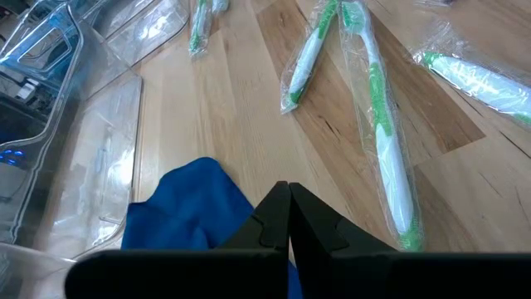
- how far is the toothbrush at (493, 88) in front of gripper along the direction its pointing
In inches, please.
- 1.7 inches
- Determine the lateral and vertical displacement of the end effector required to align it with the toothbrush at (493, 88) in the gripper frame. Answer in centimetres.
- right by 10.5 centimetres, then up by 3.9 centimetres
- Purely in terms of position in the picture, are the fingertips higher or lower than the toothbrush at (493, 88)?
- lower
